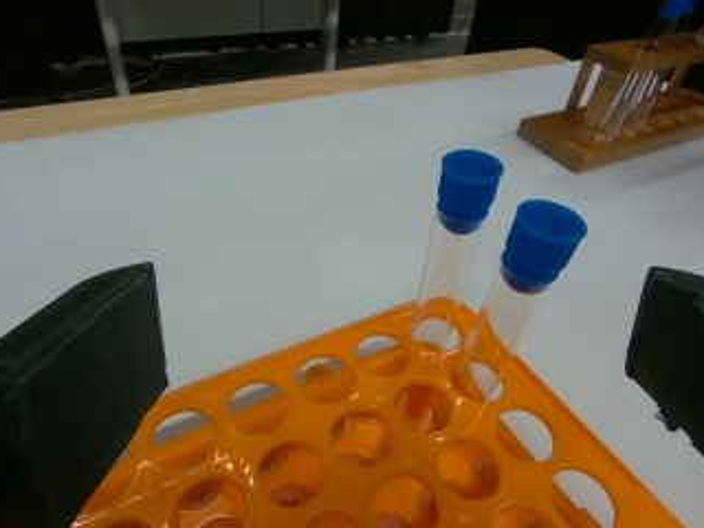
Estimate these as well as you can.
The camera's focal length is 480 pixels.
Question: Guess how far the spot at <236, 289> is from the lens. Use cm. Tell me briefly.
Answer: It's roughly 24.6 centimetres from the lens.

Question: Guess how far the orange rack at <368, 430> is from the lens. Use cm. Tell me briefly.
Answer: It's roughly 14.8 centimetres from the lens.

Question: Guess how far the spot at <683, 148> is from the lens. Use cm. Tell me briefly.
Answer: It's roughly 42.5 centimetres from the lens.

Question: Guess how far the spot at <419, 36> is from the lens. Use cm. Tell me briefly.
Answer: It's roughly 255.6 centimetres from the lens.

